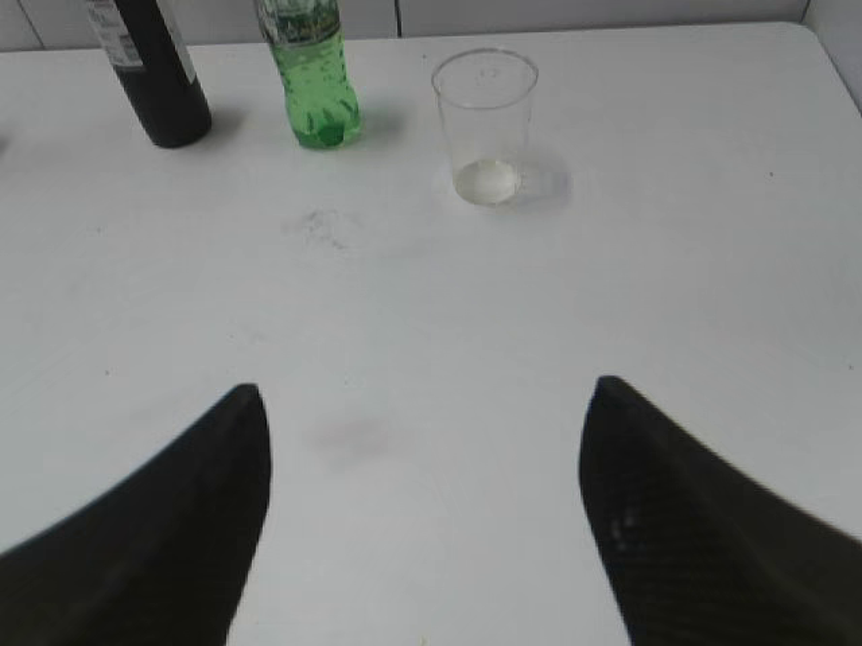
Input: Give the sideways, vertical and forward/back distances from the fingertips to the cup. Use millimetres. Roughly is fine.
Output: Should be 48mm to the right, 13mm up and 408mm forward.
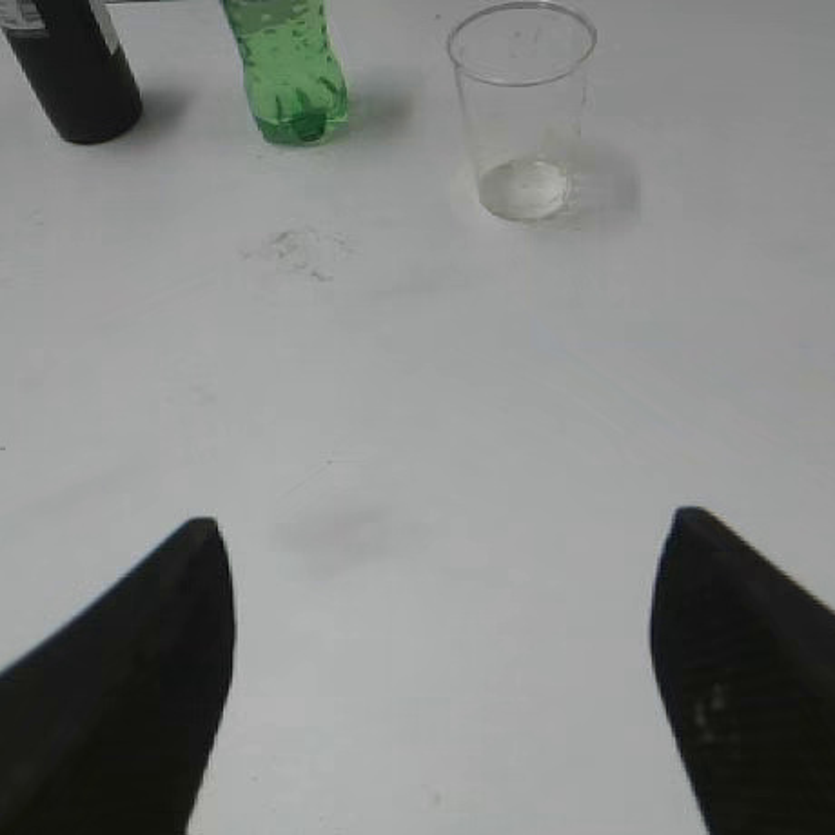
Input: Give the sideways, vertical and forward/back distances from the fingertips to the cup. Use millimetres. Roughly is fine.
Output: Should be 47mm to the right, 45mm up and 404mm forward.
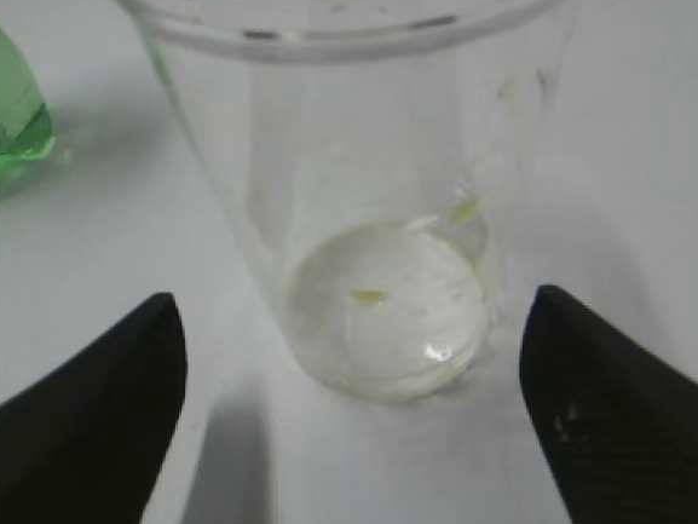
Input: Give the sideways, vertical and forward/back distances from the fingertips to the bottle. Use millimetres. Roughly is fine.
Output: Should be 106mm to the left, 24mm up and 87mm forward.
